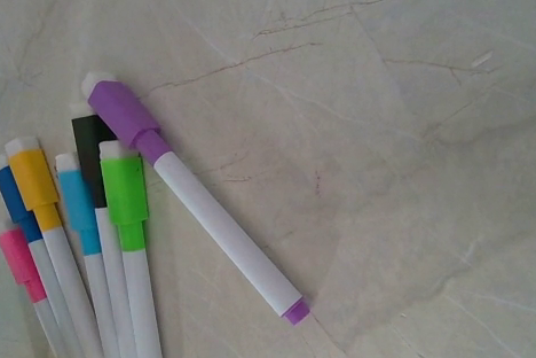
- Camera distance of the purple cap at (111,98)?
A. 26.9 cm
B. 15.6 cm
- B
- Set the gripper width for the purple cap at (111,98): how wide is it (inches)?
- 0.5 in
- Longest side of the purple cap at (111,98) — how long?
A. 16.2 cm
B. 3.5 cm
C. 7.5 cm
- B
